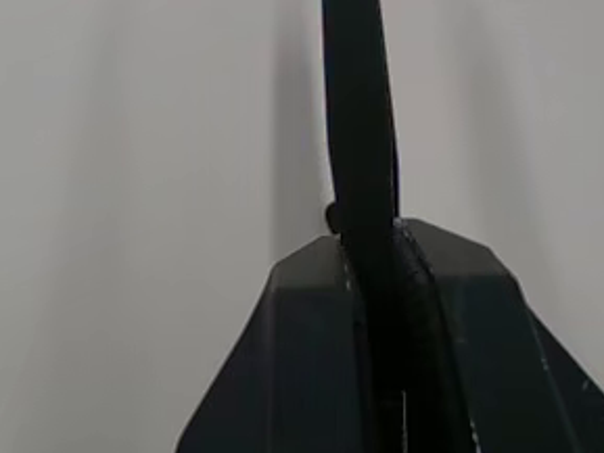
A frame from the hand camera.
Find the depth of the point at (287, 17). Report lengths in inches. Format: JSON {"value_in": 7.7}
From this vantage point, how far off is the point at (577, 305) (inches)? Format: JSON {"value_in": 5.8}
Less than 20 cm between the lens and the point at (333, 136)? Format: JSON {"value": true}
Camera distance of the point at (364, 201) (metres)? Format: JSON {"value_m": 0.092}
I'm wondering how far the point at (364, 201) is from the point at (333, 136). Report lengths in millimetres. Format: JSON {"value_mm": 9}
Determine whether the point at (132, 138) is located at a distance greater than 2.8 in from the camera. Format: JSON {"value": true}
